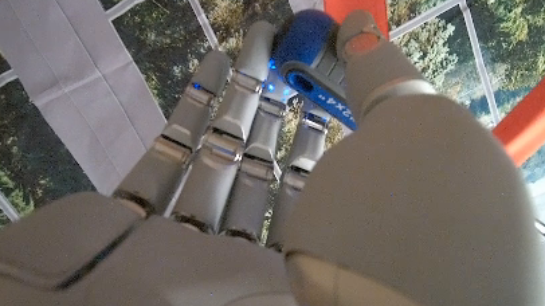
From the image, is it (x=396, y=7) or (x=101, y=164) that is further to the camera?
(x=101, y=164)

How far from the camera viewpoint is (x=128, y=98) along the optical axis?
0.45 metres

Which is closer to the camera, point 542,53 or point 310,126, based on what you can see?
point 310,126

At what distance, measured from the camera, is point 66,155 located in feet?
1.53

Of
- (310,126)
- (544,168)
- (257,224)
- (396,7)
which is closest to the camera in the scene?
(257,224)

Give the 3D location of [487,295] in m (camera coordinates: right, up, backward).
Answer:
(0.032, -0.020, -0.043)

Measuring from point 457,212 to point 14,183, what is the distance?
600 mm

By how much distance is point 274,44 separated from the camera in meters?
0.13

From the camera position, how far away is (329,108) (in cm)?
13.4

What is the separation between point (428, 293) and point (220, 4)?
439 millimetres

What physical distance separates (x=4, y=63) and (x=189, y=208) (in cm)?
49.8

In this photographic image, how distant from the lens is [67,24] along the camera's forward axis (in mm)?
430

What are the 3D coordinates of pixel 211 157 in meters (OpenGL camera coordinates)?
(-0.024, -0.002, -0.118)

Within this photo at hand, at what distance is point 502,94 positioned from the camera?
43.6 cm

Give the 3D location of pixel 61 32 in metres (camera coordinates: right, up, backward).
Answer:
(-0.292, 0.153, -0.431)

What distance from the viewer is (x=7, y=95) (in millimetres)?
446

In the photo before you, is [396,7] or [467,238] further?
[396,7]

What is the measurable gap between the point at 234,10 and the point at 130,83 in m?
0.18

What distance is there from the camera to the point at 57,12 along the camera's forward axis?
42.6 centimetres

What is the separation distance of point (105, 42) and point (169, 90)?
0.10m

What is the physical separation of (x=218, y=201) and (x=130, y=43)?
403 mm

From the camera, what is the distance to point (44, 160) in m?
0.47

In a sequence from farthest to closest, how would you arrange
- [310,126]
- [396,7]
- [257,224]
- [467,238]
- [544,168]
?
[544,168], [396,7], [310,126], [257,224], [467,238]
